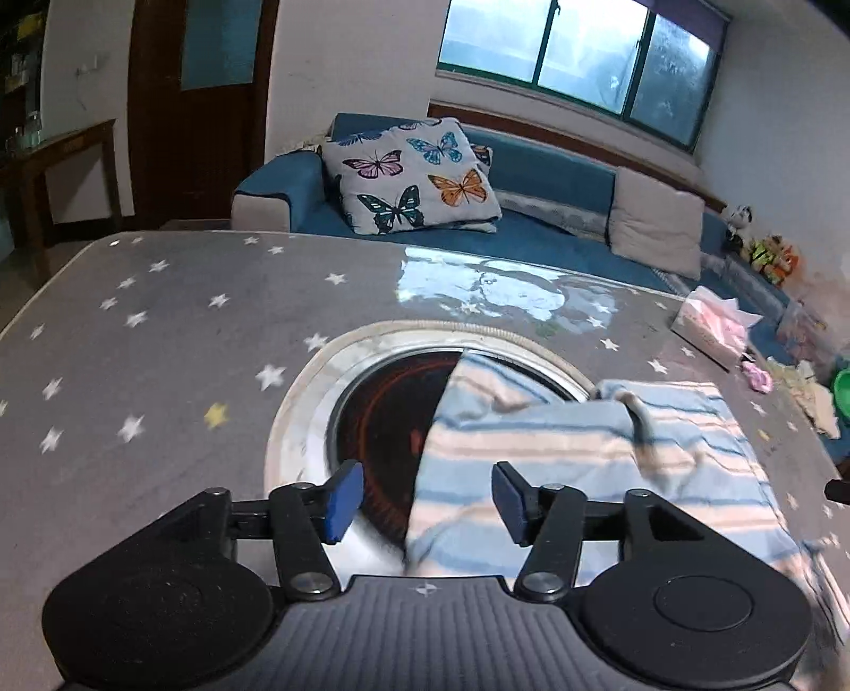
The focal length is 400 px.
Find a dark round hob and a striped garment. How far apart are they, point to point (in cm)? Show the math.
Dark round hob: at (379, 426), depth ≈ 30.8 cm
Striped garment: at (674, 440), depth ≈ 31.4 cm
Offset in the image plane ≈ 26.8 cm
Depth offset = 31.4 − 30.8 = 0.6 cm
Straight-line distance = √(offset in the image plane² + depth offset²) = √(26.8² + 0.6²) = 26.8 cm
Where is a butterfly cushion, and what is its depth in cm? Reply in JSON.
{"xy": [411, 176], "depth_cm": 133.5}
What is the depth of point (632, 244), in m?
1.69
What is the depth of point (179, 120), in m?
1.54
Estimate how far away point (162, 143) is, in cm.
158.7
